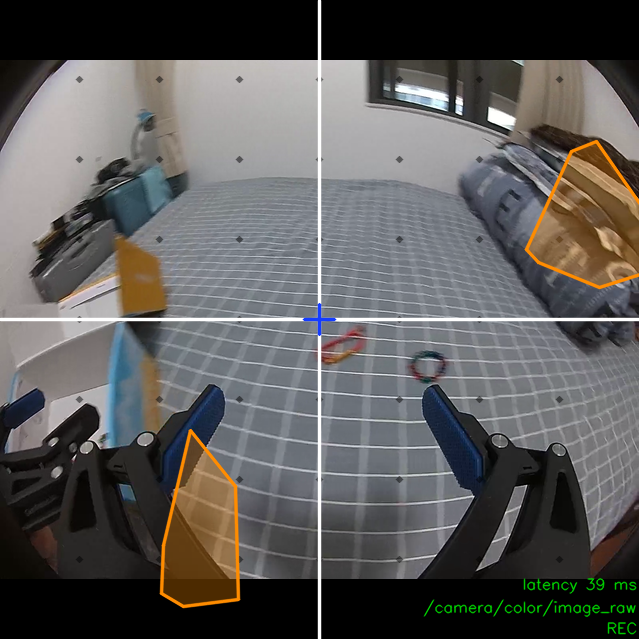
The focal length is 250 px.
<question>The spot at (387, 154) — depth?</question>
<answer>895 millimeters</answer>
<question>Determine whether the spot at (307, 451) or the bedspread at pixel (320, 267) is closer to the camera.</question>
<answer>The spot at (307, 451)</answer>
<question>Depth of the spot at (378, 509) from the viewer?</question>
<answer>212 millimeters</answer>
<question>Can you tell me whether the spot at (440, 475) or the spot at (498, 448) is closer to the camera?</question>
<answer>The spot at (498, 448)</answer>
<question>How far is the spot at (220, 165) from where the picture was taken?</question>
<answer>1008 millimeters</answer>
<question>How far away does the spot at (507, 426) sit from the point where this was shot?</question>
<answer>268 millimeters</answer>
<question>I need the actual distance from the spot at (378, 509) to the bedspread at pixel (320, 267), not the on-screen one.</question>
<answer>499 millimeters</answer>
